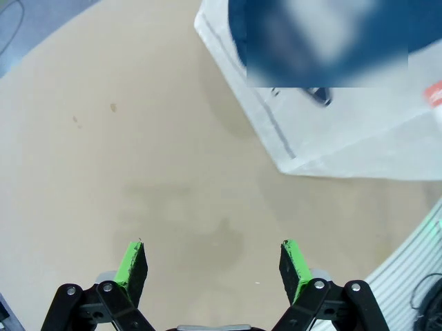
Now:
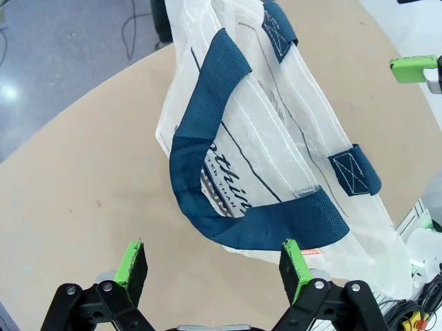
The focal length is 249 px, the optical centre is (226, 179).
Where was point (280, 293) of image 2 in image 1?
[341, 237]
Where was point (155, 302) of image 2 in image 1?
[174, 244]
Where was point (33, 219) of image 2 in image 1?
[26, 136]
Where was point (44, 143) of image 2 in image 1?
[52, 48]
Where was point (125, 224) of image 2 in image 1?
[142, 132]
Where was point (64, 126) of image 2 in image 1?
[79, 29]
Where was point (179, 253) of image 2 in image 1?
[213, 172]
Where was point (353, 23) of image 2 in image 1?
out of view
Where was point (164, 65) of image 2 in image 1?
out of view
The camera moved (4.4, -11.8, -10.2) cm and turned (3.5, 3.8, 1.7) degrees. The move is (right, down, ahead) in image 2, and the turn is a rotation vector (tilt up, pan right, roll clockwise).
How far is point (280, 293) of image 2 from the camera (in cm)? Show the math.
In image 1: (341, 237)
Lens distortion: too large to triangulate
Depth ≈ 43.5 cm
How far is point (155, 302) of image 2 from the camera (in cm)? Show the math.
In image 1: (174, 244)
Lens distortion: too large to triangulate
Depth ≈ 40.0 cm
